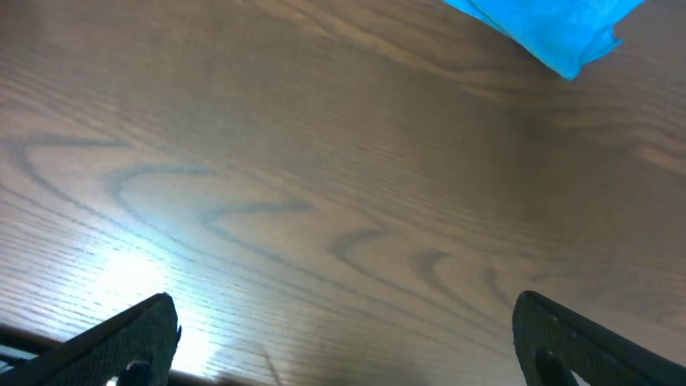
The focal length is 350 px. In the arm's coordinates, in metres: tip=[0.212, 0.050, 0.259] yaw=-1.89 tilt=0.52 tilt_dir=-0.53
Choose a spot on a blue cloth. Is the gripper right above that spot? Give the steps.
Blue cloth: at (563, 28)
Going straight down, the gripper lands at: (310, 246)
Gap right in the picture: about 0.261 m
Gap up in the picture: about 0.230 m
Picture right, in the arm's axes = (cos(yaw), sin(yaw)) = (cos(-1.89), sin(-1.89)) = (-0.314, -0.949)
Picture up, in the arm's axes = (-sin(yaw), cos(yaw)) = (0.949, -0.314)
Move = gap right * picture right + gap up * picture up = 0.261 * (-0.314, -0.949) + 0.230 * (0.949, -0.314) = (0.136, -0.320) m
Target = tip + move = (0.212, 0.050) + (0.136, -0.320) = (0.348, -0.270) m
Length of the move = sqrt(0.136^2 + (-0.320)^2) = 0.348 m
Lined up (within 0.02 m)? 0.348 >= 0.02, so no
